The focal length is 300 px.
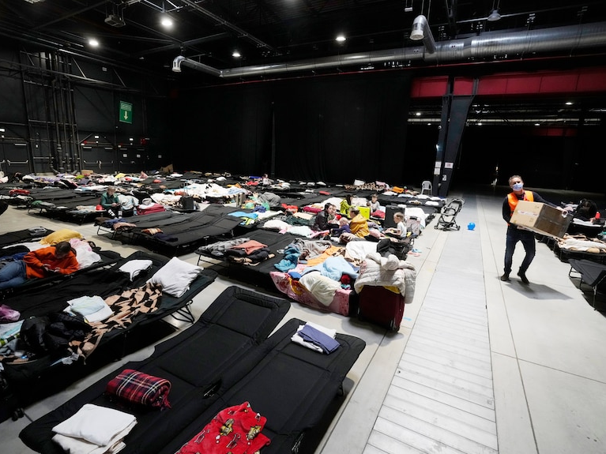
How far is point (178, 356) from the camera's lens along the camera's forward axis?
2.14 meters

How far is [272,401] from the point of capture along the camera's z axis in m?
1.77

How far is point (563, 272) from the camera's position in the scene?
4.64 metres

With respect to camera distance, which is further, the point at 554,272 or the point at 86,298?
the point at 554,272

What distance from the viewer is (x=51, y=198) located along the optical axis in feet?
23.2

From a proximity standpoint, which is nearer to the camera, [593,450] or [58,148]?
[593,450]

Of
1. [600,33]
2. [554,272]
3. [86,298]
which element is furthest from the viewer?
[600,33]

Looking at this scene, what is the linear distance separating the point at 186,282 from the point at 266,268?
40.0 inches

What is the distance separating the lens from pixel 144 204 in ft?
22.9

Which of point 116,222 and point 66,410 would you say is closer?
point 66,410

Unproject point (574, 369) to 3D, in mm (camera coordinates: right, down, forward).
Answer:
(2204, 1162, 2478)

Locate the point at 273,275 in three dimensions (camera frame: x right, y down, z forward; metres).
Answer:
(-0.35, 0.58, 3.53)

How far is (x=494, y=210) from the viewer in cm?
959

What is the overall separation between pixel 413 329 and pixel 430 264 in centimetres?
203

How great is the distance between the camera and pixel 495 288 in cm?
395

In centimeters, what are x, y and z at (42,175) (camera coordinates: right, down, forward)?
(-971, -190, 1107)

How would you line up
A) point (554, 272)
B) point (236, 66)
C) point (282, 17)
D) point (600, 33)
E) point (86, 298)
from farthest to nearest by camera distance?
point (236, 66) → point (282, 17) → point (600, 33) → point (554, 272) → point (86, 298)

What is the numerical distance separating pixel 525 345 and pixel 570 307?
128 cm

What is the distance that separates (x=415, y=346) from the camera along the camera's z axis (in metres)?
2.71

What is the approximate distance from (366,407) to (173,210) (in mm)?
5983

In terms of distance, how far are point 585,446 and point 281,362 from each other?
1880mm

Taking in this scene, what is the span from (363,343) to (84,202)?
24.8 ft

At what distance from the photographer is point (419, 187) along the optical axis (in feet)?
47.3
